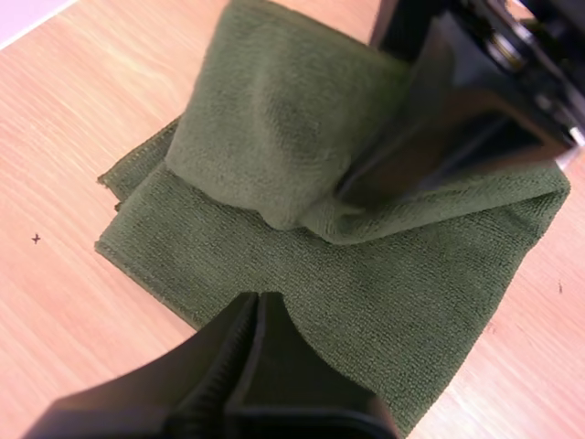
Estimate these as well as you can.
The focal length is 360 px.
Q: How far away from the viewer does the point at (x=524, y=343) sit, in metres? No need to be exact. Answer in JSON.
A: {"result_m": 0.19}
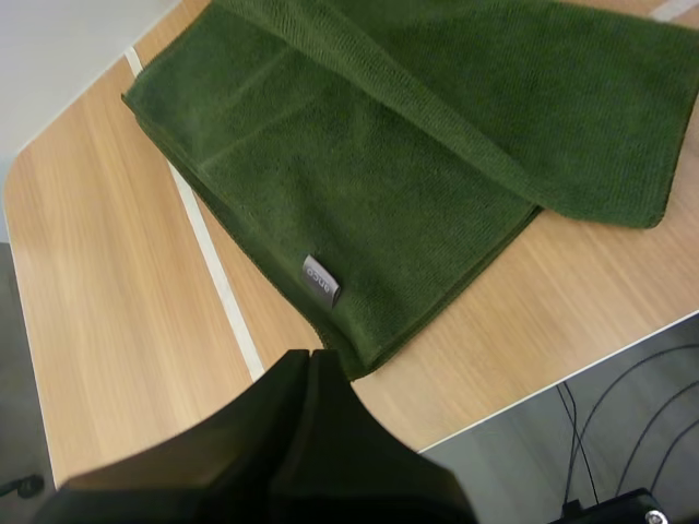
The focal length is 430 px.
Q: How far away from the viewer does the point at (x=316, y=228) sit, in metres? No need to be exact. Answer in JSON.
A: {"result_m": 0.30}
